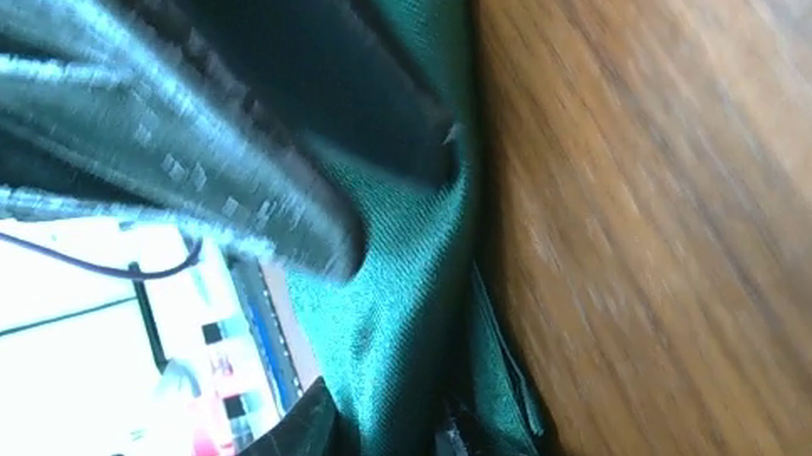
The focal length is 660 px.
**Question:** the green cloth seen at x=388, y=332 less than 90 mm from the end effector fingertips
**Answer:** yes

